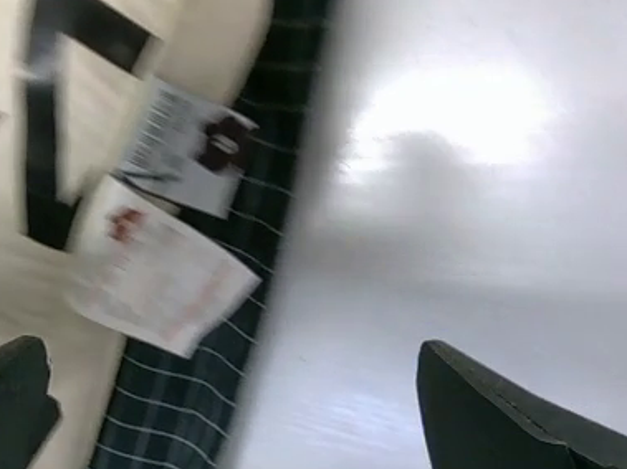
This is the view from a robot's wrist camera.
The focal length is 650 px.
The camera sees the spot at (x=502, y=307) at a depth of 24 centimetres.
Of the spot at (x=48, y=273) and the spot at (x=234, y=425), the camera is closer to the spot at (x=48, y=273).
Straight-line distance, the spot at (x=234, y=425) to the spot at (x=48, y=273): 12 centimetres.
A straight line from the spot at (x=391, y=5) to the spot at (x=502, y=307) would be 12 centimetres long.
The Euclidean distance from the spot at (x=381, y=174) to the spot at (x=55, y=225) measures 13 centimetres.
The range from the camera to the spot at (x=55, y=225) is 23 centimetres.
